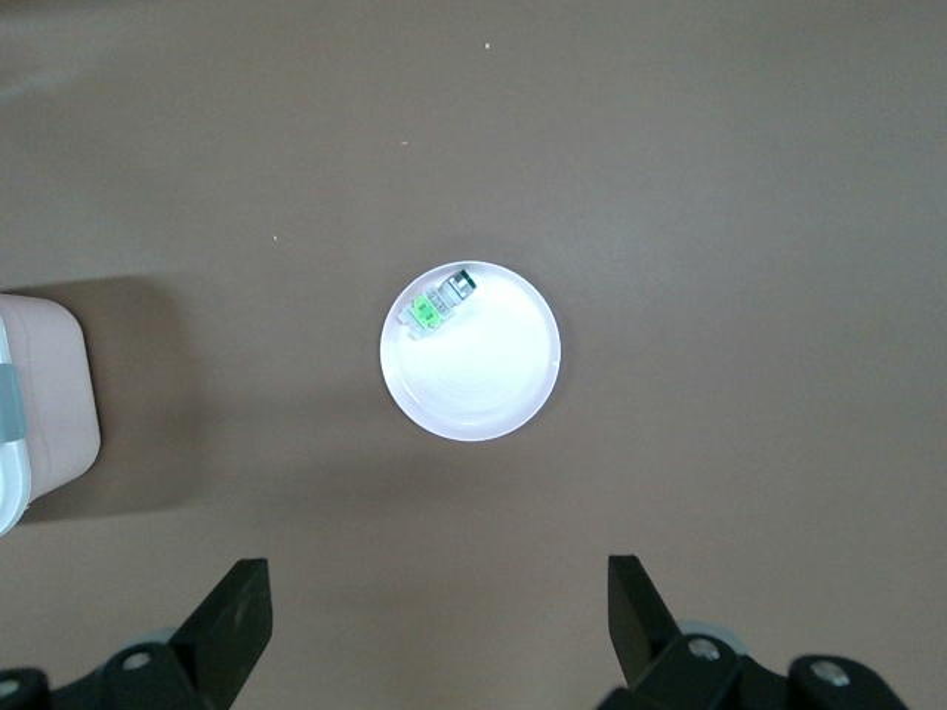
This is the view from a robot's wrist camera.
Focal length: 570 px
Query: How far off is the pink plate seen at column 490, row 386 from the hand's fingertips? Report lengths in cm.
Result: Approx. 44.0 centimetres.
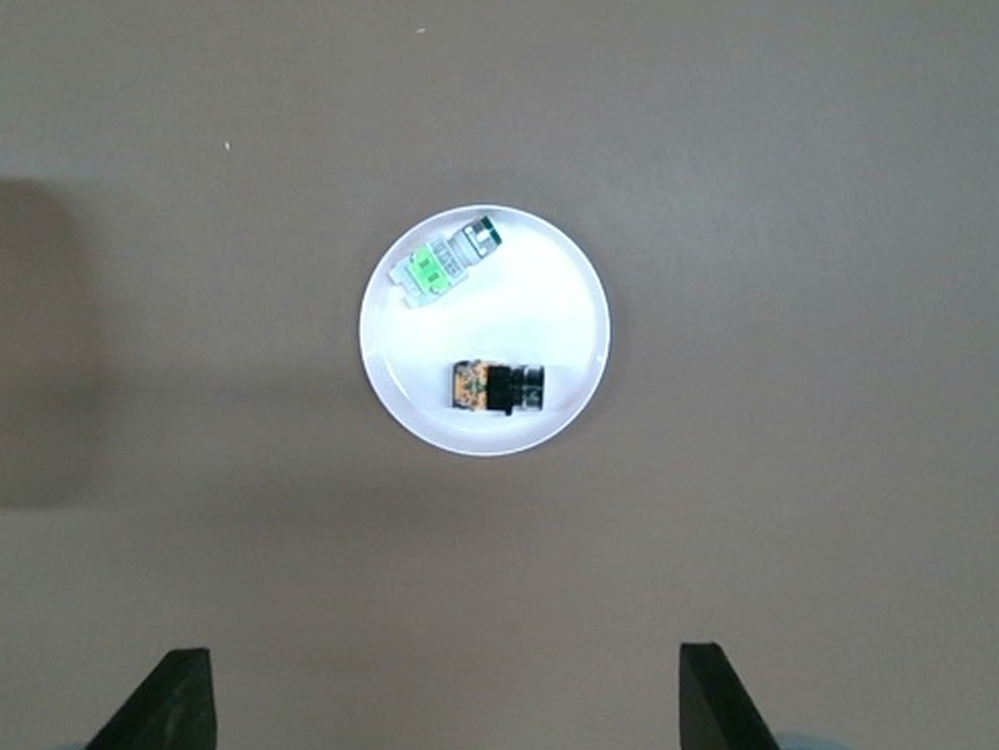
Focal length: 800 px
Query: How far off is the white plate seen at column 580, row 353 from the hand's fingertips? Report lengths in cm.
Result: Approx. 44.4 centimetres.
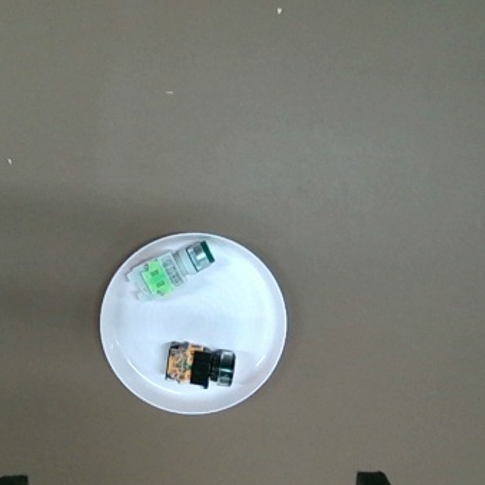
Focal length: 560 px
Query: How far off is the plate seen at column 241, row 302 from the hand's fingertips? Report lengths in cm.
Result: Approx. 40.0 centimetres.
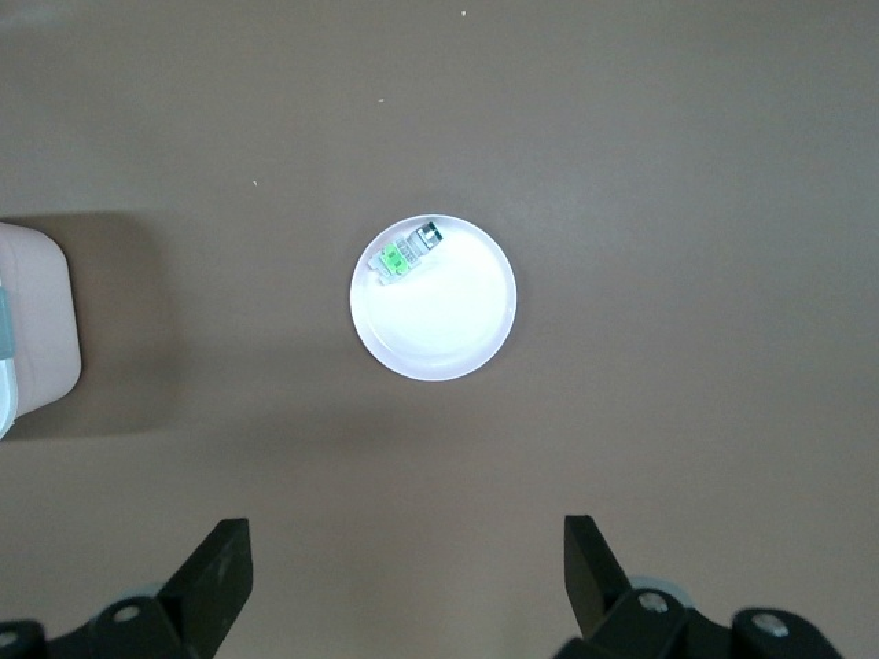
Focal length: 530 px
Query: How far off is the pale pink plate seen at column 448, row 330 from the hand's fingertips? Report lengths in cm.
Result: Approx. 44.8 centimetres.
